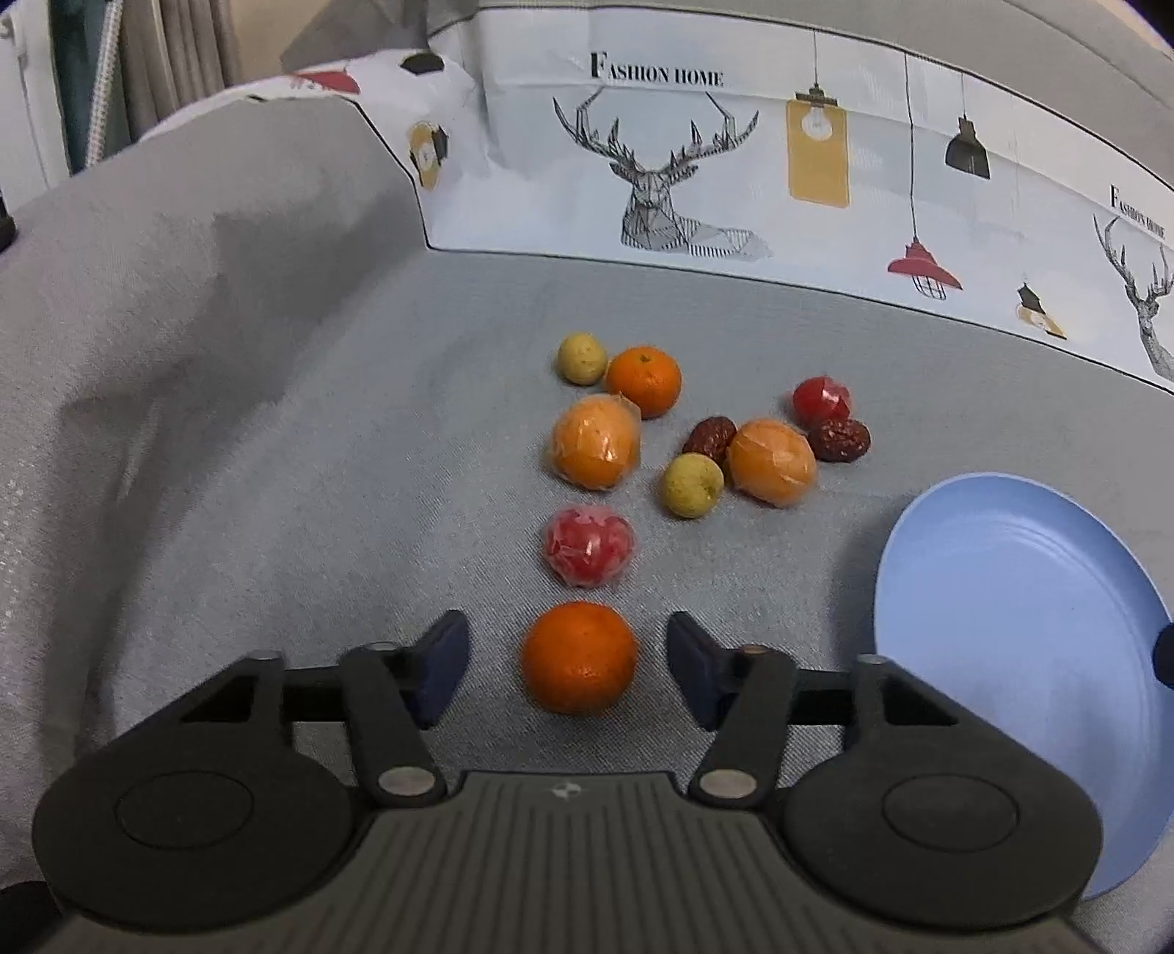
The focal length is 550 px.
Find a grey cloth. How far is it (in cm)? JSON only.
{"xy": [294, 441], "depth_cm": 25.7}
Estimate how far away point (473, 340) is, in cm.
31.6
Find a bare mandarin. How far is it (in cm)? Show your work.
Position in the image: (580, 657)
Opposite edges: (521, 650), (635, 668)
Span in the image = √((635 − 521)² + (668 − 650)²) = 115 px
Real span ≈ 3.5 cm
Depth = focal length × real span ÷ span in the image = 550 × 3.5 ÷ 115 = 16.7 cm
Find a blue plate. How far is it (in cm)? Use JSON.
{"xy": [1021, 661], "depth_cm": 16.4}
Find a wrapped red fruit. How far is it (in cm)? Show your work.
Position in the image: (589, 547)
Opposite edges: (543, 546), (634, 546)
Span in the image = 634 − 543 = 91 px
Real span ≈ 3.3 cm
Depth = focal length × real span ÷ span in the image = 550 × 3.3 ÷ 91 = 19.9 cm
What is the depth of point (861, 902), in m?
0.037
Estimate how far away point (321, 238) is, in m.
0.264
